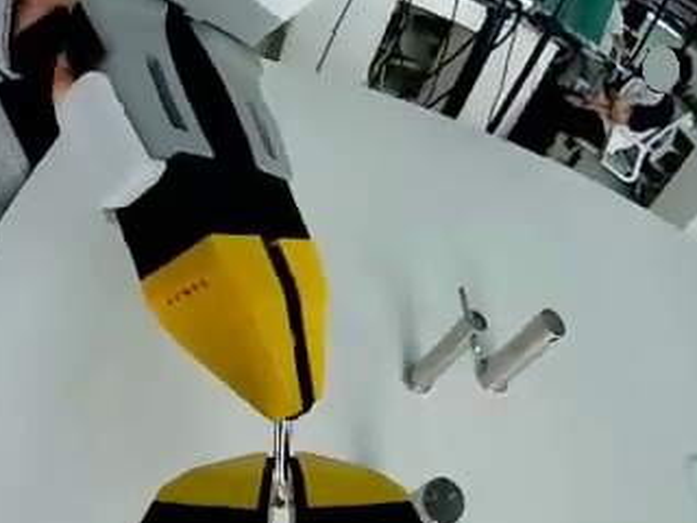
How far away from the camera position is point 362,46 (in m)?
1.831

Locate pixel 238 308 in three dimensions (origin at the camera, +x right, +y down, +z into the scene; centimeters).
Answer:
(-2.3, 1.0, 9.4)

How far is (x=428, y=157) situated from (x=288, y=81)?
16.6 centimetres

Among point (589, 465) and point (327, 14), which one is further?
point (327, 14)

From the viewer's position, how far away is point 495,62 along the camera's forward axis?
1796 millimetres

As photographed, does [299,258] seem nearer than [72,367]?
Yes

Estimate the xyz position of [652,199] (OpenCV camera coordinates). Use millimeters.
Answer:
(2341, -438, 2930)

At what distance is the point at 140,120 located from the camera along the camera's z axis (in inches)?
3.56

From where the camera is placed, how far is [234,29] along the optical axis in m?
0.145

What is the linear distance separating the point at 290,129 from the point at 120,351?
0.854ft

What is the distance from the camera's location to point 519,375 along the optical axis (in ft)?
0.988

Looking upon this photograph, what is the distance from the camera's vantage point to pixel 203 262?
94mm

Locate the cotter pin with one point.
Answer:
(277, 456)

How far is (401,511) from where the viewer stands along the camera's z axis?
0.262 feet

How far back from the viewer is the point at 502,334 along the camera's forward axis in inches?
12.69

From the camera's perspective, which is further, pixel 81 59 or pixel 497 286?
pixel 497 286

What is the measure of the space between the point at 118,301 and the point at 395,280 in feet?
0.587
